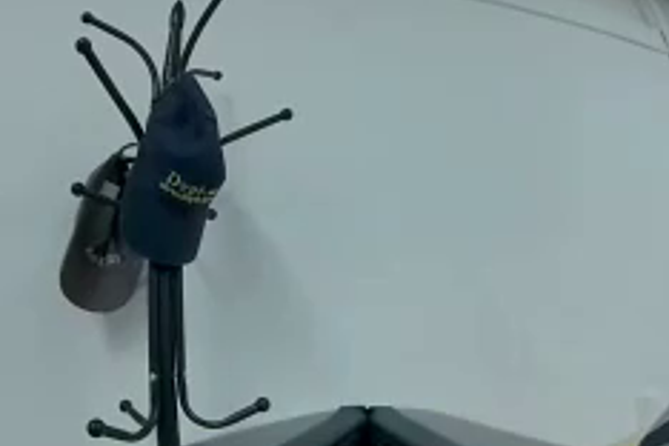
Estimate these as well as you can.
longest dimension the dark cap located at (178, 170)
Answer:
Approx. 9.1 inches.
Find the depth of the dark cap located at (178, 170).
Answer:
Approx. 20.5 inches.
